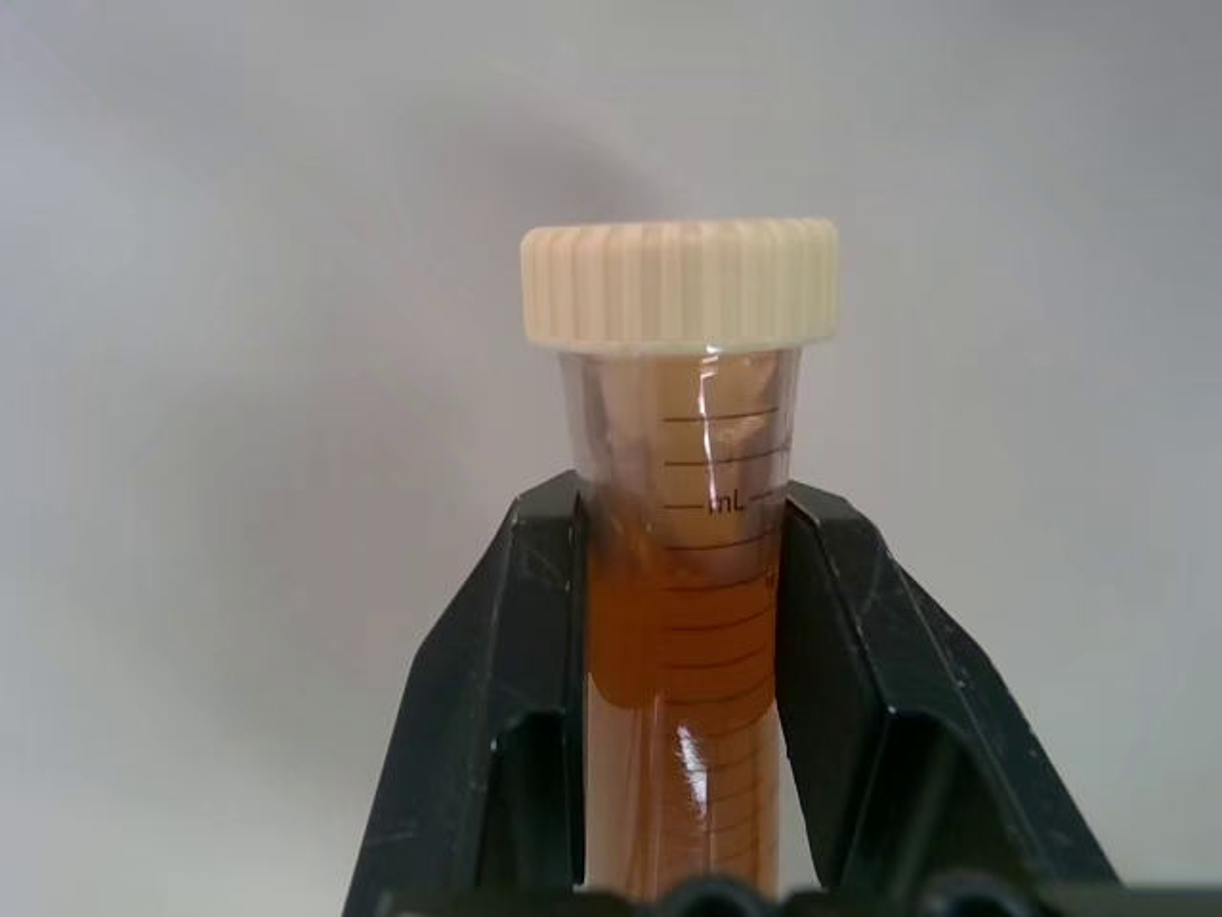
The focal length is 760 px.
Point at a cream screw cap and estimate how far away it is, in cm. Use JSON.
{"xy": [684, 285], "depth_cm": 7.0}
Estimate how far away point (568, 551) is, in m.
0.07
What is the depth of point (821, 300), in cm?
7.4
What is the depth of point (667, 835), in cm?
9.2
